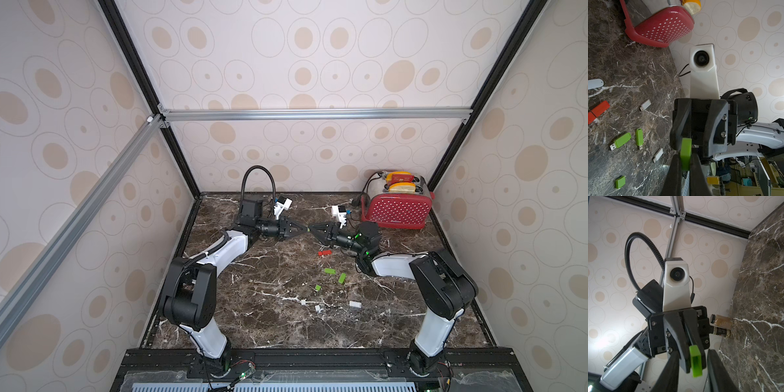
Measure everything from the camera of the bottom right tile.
- TCP lateral offset to the drive at (695, 363) (millimeters): right by 1
- vertical error from the tool axis to the drive at (695, 363), wrist view (millimeters): down by 4
